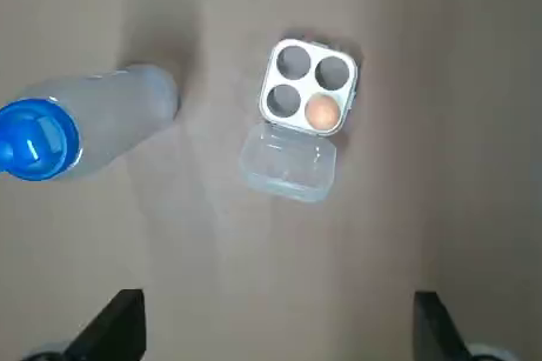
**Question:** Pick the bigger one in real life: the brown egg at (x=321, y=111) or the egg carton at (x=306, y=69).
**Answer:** The egg carton.

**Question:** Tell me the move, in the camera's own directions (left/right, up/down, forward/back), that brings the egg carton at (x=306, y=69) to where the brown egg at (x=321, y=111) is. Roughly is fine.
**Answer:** Right 18 millimetres, then down 51 millimetres, then back 22 millimetres.

